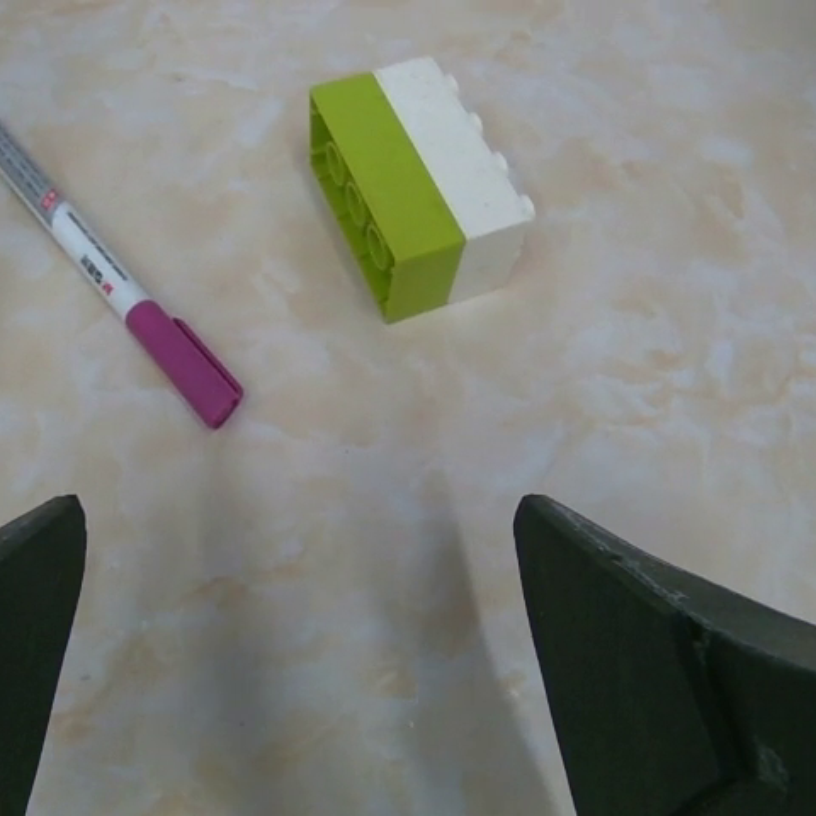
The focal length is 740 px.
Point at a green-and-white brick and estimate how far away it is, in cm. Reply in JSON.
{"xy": [430, 208], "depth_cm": 19.0}
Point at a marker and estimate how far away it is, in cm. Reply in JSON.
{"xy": [204, 383], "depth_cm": 19.4}
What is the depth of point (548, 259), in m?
0.22
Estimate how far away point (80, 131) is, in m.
0.24
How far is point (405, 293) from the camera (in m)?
0.20
